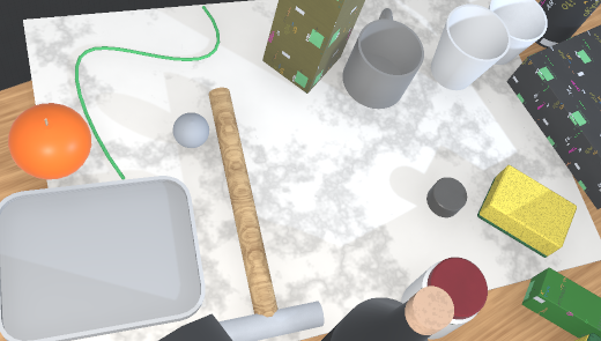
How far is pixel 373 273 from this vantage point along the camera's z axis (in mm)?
817

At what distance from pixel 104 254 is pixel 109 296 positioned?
0.143 feet

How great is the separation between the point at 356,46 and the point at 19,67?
67.5 cm

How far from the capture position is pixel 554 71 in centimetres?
91.1

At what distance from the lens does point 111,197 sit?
2.606 ft

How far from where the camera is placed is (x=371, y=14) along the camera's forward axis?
971 mm

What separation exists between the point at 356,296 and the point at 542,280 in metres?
0.213

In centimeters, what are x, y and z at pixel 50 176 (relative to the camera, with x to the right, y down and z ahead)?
(-25.0, 0.5, 75.8)

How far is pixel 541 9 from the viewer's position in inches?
36.82

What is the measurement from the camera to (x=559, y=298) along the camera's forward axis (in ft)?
2.618

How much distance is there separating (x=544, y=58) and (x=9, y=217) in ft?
2.149

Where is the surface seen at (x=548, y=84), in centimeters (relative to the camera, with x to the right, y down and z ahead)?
(31.5, -10.8, 90.0)

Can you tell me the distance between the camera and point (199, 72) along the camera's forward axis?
0.882 meters

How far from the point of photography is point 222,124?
0.832m

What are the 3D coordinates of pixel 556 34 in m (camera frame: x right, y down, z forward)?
(0.354, -0.189, 0.976)

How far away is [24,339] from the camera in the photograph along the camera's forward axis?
2.365ft
